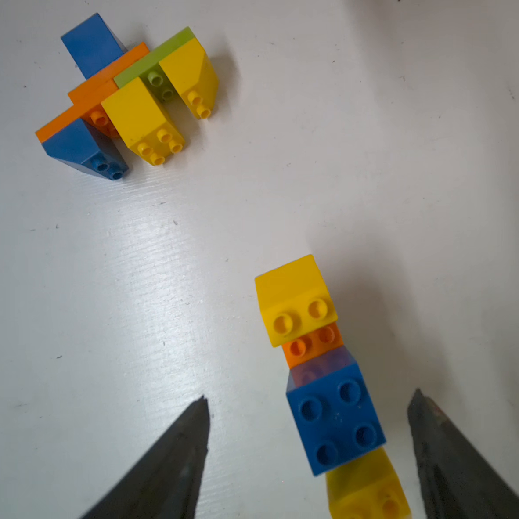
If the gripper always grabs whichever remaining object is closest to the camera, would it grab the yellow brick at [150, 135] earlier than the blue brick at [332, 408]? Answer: no
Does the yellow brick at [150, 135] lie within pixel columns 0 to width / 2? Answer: yes
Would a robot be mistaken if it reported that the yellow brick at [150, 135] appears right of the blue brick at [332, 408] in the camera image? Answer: yes
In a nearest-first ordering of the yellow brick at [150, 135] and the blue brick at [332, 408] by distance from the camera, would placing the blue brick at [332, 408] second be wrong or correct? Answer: wrong
